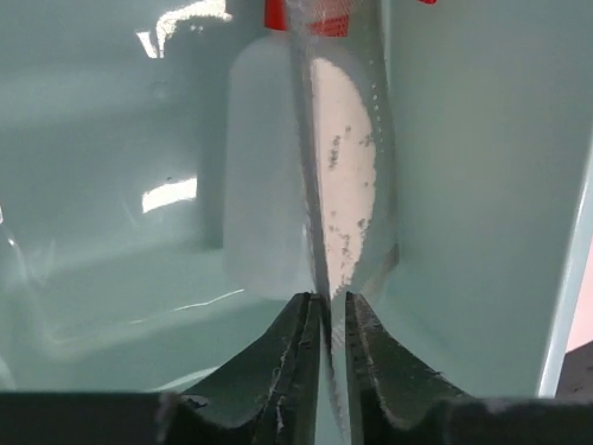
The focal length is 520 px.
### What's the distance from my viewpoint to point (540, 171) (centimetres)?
about 15.8 centimetres

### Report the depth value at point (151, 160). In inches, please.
about 9.6 inches

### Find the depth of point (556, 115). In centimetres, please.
about 14.7 centimetres

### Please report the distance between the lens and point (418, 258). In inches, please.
about 9.4 inches

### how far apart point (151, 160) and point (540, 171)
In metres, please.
about 0.168 metres

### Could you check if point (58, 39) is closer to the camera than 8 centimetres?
no

